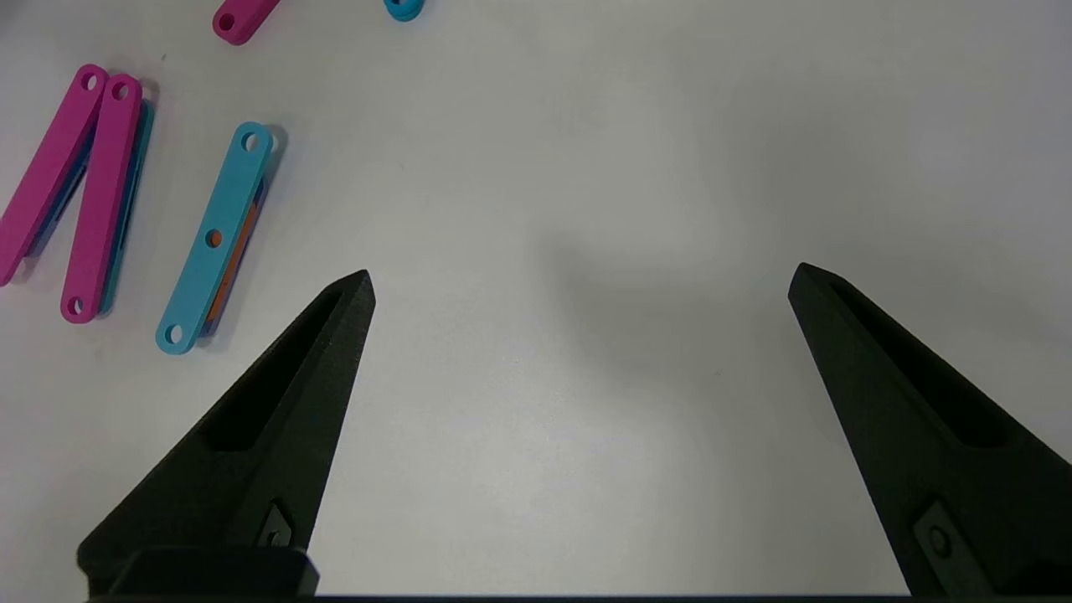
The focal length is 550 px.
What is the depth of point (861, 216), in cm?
22.2
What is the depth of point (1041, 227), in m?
0.21
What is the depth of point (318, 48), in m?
0.27
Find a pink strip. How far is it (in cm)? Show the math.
Pixel: (121, 107)
Edge pixels: (77, 322), (126, 75)
Apparent size = sqrt((126 - 77)^2 + (322 - 75)^2) = 252 px
Actual size ≈ 12.8 cm
Distance = focal length * actual size / apparent size = 550 * 12.8 / 252 = 27.9 cm
